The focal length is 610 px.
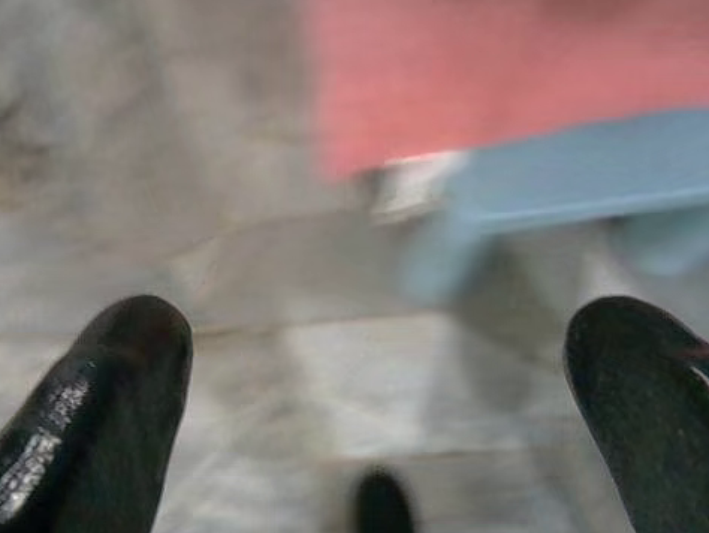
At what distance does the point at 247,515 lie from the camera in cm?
66.8

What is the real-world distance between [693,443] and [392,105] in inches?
12.26

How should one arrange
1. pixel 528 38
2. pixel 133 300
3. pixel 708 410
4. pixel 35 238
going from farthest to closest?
1. pixel 35 238
2. pixel 528 38
3. pixel 133 300
4. pixel 708 410

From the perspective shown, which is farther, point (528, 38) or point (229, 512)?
point (229, 512)

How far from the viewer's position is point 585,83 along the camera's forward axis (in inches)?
13.83

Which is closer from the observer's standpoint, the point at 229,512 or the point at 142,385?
the point at 142,385

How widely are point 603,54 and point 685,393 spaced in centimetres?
32.0

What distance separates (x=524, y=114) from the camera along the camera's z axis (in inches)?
14.18

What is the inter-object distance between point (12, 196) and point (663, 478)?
3.020 feet

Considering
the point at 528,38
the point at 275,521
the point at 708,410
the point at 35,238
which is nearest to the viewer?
the point at 708,410

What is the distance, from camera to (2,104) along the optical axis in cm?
85.7

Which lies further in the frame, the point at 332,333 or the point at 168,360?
the point at 332,333

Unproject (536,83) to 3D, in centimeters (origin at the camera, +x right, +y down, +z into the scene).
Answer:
(10.4, -10.4, 35.3)

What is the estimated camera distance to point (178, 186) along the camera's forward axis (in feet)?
2.70

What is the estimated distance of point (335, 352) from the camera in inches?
27.97

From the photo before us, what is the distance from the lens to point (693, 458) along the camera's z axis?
7.1cm

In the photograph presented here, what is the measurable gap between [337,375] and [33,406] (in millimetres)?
646

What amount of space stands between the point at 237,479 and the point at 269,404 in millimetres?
90

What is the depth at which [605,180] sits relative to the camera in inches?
15.49

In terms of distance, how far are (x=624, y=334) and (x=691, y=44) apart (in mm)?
320

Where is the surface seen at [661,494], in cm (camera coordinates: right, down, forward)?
(3.9, 2.9, 7.7)

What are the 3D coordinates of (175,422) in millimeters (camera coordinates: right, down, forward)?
(-29, 25, 96)

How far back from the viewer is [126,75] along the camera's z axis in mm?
854
